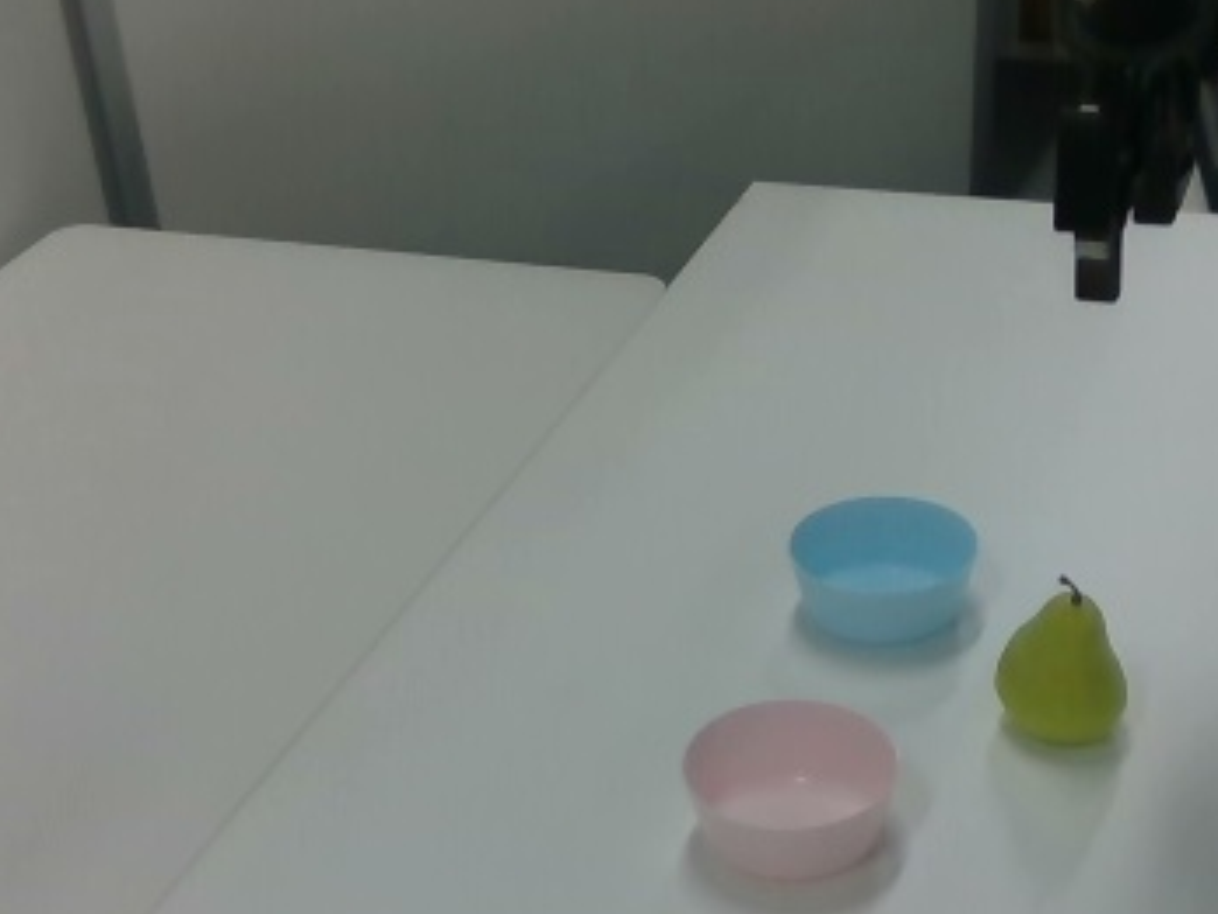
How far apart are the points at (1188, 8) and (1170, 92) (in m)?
0.059
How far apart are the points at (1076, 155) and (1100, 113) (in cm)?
2.2
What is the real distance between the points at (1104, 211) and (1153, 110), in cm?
6.1
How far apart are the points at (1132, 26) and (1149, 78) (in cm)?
4.6
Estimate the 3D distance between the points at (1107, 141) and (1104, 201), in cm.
2.8
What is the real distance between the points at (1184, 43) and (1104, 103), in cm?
4.4
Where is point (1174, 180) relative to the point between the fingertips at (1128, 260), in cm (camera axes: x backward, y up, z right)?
-0.9, 4.4, 2.6
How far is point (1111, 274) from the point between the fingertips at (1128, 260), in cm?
5.2
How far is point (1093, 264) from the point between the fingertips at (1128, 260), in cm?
6.1
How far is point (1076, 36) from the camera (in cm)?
99.9
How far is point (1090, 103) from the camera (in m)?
1.007
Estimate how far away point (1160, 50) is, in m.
0.988
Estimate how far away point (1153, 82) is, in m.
1.027
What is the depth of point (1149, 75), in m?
1.020
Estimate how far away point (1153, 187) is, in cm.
110.6
